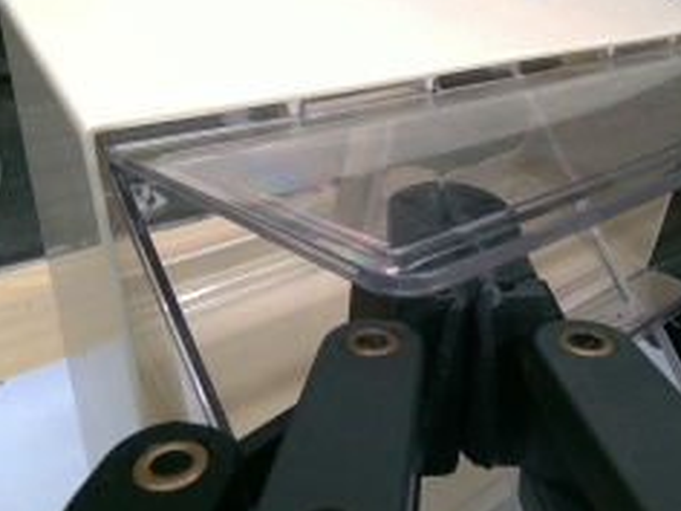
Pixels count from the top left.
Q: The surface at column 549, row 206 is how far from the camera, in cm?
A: It's 9 cm away.
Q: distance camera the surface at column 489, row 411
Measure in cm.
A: 8 cm from the camera.
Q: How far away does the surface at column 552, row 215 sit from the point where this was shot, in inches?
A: Approximately 3 in.
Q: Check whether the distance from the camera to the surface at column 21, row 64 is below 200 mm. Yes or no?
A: yes
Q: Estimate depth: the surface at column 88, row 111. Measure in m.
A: The surface at column 88, row 111 sits about 0.12 m away.
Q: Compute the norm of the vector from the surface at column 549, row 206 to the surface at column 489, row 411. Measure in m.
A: About 0.03 m, straight-line.
